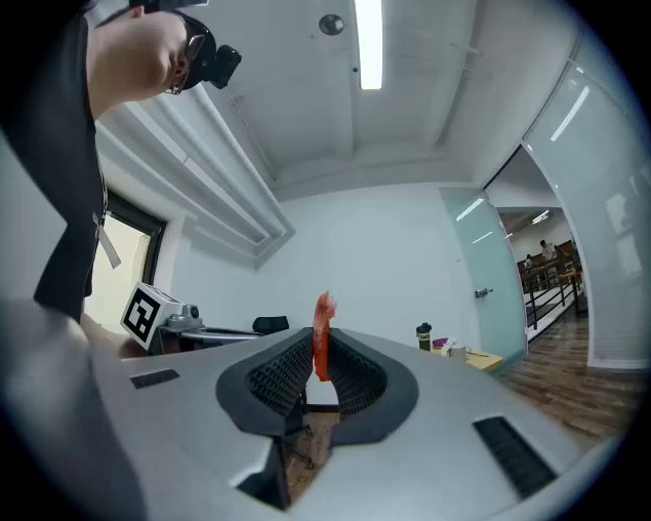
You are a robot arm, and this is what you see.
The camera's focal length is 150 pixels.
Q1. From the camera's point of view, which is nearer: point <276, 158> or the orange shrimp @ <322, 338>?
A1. The orange shrimp @ <322, 338>, by the look of it.

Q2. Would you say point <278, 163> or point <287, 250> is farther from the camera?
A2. My answer is point <278, 163>.

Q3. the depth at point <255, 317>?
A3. I'd estimate 162 cm.

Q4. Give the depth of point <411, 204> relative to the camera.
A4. It's about 168 cm away.

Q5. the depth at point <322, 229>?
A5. 177 cm.

